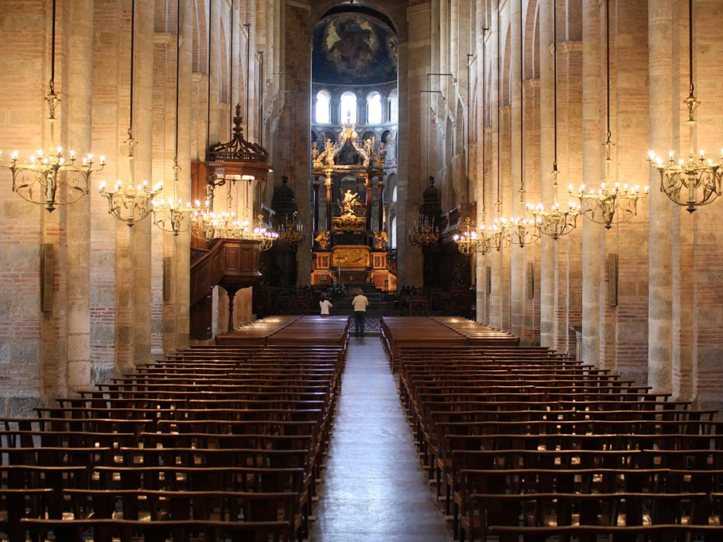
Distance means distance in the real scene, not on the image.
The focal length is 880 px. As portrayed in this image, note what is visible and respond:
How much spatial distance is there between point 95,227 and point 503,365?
7.96 m

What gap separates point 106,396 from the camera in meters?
14.6

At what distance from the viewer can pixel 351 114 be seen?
6234cm

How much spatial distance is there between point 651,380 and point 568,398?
3.34 metres

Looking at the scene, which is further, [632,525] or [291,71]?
[291,71]

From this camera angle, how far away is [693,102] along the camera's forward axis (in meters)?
11.9

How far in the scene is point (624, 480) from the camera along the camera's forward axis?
7626mm

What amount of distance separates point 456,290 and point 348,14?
25.3 meters

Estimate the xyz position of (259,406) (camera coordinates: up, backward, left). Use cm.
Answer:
(-172, -1117, 129)

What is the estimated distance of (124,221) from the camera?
1630 cm

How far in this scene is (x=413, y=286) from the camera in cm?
4612

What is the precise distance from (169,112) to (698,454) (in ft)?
52.6

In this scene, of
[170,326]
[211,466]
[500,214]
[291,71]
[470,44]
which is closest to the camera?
[211,466]

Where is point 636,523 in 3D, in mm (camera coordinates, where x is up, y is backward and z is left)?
(-1766, -6161, -1925)

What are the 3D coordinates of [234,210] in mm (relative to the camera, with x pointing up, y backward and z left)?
(2038, -29521, 4262)

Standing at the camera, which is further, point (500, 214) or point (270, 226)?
point (270, 226)

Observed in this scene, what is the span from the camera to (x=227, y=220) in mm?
23130

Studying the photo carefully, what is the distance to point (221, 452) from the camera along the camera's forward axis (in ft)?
25.2

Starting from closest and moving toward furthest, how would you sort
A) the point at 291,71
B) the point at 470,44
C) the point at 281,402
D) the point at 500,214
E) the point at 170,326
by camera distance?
the point at 281,402 < the point at 170,326 < the point at 500,214 < the point at 470,44 < the point at 291,71

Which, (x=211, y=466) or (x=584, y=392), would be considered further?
(x=584, y=392)

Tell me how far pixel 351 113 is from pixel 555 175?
43.8m

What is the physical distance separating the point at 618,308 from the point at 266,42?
26902mm

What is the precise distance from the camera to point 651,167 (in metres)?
14.2
